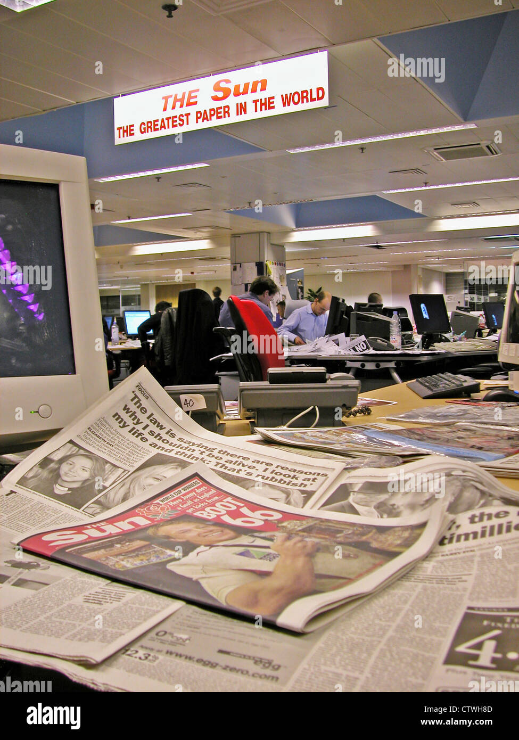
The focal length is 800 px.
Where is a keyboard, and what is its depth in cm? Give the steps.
Pixel: (443, 385)
Endpoints: (407, 386), (479, 385)
Span in pixels = sqrt((479 - 407)^2 + (386 - 385)^2) = 72 px
True span: about 29.6 cm
Distance from the camera = focal length * true span / span in pixels = 800 * 29.6 / 72 = 328.9 cm
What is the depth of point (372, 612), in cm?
204.1
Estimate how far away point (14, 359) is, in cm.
243.4
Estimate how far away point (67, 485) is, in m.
2.297
